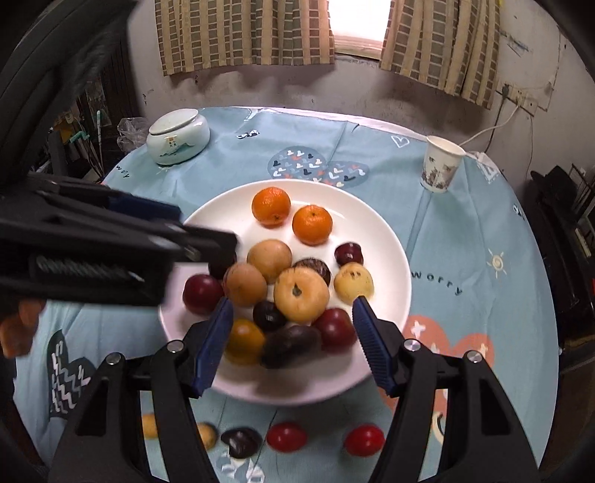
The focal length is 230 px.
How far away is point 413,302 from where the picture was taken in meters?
0.218

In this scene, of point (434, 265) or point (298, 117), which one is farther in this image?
point (298, 117)

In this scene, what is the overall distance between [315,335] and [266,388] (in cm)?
6.4

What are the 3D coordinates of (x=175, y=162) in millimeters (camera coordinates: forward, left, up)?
(381, 231, 156)

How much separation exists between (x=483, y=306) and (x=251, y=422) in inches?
11.05

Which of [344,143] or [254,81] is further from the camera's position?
[254,81]

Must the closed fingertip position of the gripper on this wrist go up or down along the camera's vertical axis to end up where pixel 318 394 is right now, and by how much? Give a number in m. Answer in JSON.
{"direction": "down", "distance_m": 0.076}

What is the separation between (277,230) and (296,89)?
901 millimetres

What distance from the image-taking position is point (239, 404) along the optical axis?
160 millimetres

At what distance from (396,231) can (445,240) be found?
0.076m

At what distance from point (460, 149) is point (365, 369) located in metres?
0.361

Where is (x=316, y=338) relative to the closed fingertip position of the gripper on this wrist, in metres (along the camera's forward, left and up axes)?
(0.013, -0.013, -0.027)

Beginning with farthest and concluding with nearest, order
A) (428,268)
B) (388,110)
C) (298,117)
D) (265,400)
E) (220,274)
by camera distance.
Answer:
(388,110)
(298,117)
(428,268)
(220,274)
(265,400)

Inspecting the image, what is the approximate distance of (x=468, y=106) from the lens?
0.622m

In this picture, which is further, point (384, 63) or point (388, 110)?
point (388, 110)

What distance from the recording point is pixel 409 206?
1.003 ft

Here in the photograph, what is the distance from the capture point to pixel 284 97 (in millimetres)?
915

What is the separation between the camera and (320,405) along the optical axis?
160 millimetres

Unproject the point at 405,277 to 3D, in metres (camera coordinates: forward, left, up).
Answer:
(0.203, -0.108, -0.034)

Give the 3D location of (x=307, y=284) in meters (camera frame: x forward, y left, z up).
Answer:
(0.175, -0.010, -0.032)

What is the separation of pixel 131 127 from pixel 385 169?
3.724 feet

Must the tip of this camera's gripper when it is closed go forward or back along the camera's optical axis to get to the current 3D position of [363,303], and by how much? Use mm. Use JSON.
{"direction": "back", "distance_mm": 24}

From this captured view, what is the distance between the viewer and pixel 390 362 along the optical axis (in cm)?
6.8

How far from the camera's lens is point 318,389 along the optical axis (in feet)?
0.486

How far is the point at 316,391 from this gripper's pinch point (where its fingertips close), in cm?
7.9

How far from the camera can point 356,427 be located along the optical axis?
0.474 feet

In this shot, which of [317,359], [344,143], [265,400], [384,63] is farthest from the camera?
[384,63]
